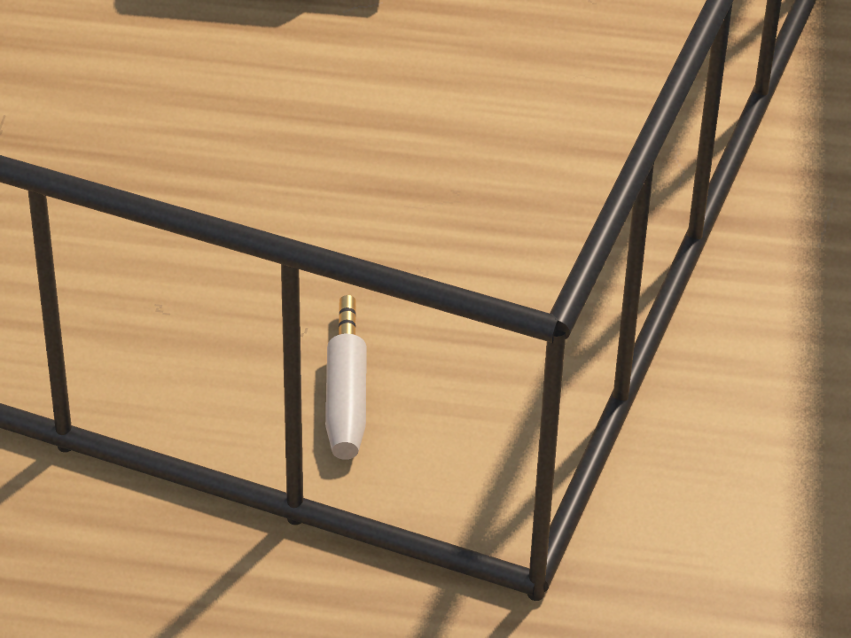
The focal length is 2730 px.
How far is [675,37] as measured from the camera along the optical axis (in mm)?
643

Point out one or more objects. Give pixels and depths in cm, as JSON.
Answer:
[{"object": "plug", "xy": [346, 385], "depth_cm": 55.2}]

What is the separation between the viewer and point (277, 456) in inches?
21.63

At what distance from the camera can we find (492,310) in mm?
474

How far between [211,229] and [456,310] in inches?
1.85

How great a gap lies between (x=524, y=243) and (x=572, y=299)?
4.70 inches

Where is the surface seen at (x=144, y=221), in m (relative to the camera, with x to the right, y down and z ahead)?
(-0.050, -0.018, 0.490)

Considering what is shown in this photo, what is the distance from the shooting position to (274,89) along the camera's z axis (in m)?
0.628

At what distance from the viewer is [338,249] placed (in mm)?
591

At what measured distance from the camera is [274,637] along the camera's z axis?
0.518m

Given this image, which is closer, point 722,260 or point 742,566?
point 742,566

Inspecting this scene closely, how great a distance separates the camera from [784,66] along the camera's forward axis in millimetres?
631

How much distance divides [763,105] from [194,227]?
0.180m

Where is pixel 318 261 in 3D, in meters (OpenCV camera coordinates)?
(-0.019, -0.010, 0.481)

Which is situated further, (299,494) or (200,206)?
(200,206)

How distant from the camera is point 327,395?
554mm

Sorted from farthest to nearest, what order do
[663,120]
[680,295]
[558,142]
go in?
[558,142] > [680,295] > [663,120]

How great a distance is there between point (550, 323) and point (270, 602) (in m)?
0.091
